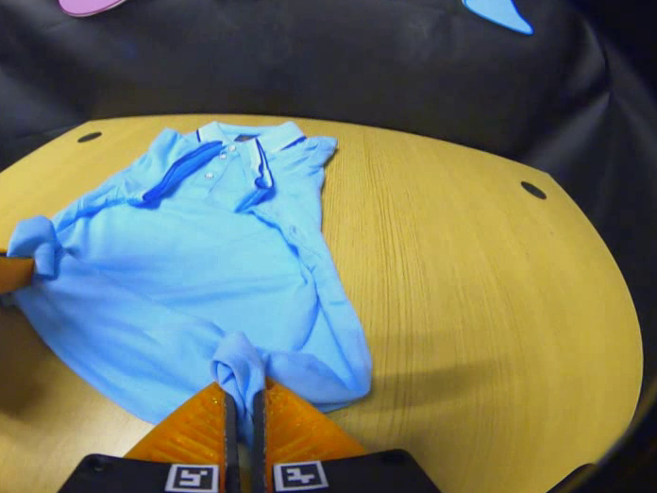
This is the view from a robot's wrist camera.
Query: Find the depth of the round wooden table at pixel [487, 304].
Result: 238 mm
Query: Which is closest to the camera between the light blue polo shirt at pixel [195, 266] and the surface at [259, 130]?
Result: the light blue polo shirt at pixel [195, 266]
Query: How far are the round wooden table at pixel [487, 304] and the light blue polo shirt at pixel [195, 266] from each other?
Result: 254 mm
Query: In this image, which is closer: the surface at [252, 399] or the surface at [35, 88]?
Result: the surface at [252, 399]
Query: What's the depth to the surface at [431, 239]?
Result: 292 mm
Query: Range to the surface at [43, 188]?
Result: 275 mm
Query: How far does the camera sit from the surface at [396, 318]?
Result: 215 mm
